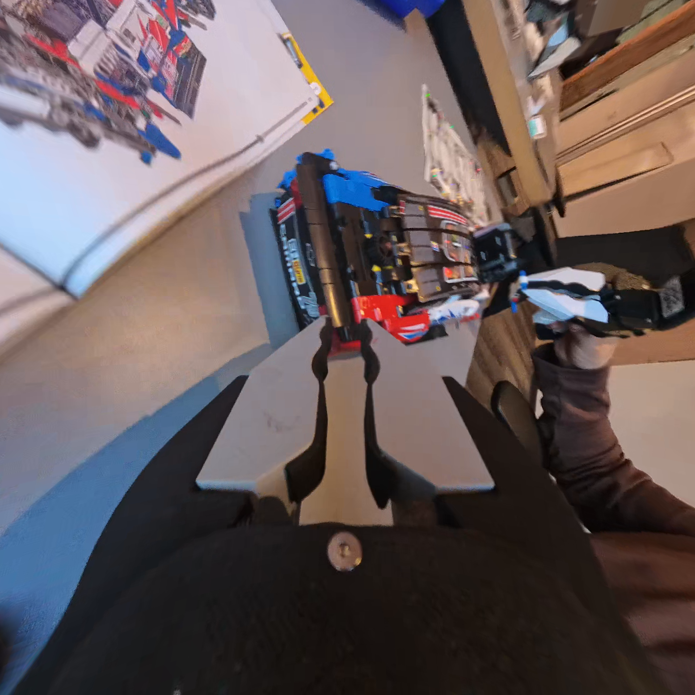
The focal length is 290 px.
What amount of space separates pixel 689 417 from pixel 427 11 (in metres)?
2.959

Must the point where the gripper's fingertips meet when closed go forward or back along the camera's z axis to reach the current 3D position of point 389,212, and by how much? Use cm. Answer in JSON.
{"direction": "forward", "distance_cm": 2.9}

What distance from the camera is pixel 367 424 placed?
0.263 ft

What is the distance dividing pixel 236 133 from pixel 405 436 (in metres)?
0.204

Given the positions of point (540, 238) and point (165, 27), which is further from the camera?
point (540, 238)

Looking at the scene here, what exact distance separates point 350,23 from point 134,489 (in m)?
0.434

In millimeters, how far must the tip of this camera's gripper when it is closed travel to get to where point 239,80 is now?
178

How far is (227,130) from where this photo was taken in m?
0.175

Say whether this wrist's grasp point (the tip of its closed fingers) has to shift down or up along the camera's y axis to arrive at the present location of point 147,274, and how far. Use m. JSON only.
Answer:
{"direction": "up", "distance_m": 0.020}

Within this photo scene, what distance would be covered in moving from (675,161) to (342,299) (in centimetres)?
644.8

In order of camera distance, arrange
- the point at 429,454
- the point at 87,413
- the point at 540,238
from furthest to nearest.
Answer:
the point at 540,238 → the point at 87,413 → the point at 429,454

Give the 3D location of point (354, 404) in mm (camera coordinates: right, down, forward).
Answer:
(5, 43, 221)

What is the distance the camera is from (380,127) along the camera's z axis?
1.016 ft

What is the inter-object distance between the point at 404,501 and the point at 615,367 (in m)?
3.429

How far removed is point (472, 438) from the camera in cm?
7.4

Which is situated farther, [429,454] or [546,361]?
[546,361]

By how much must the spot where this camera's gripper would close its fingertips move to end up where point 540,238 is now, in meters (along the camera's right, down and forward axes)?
(0.559, -0.300, 0.692)

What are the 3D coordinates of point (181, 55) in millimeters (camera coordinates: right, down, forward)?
(-92, -162, 161)

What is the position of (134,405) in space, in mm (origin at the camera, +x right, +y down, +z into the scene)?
(-93, 25, 127)

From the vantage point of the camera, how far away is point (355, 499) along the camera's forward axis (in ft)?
0.680

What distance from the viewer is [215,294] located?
16.0 centimetres

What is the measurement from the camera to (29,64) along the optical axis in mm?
91

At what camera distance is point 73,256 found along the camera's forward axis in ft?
0.323

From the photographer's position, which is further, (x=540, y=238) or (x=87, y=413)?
(x=540, y=238)

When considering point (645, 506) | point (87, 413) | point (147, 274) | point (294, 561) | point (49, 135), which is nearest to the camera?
point (294, 561)

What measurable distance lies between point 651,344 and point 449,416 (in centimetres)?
597.5

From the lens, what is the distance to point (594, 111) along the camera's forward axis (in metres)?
4.946
